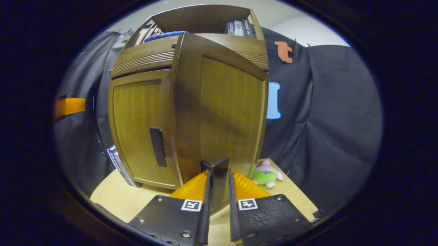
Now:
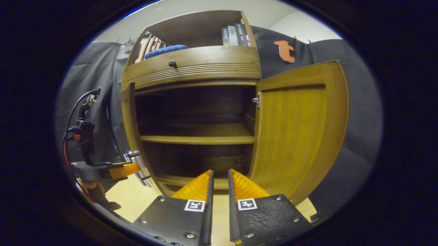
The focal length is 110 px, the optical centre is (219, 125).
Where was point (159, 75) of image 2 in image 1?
[157, 57]
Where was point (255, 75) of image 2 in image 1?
[263, 66]
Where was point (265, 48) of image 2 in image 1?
hidden
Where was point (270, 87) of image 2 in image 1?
moved
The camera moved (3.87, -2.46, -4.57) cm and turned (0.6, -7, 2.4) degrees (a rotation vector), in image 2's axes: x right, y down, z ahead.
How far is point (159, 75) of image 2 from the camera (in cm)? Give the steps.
In image 1: (157, 57)
Lens distortion: too large to triangulate
Depth ≈ 29.0 cm
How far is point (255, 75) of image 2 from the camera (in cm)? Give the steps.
In image 1: (263, 66)
Lens distortion: too large to triangulate
Depth ≈ 28.5 cm
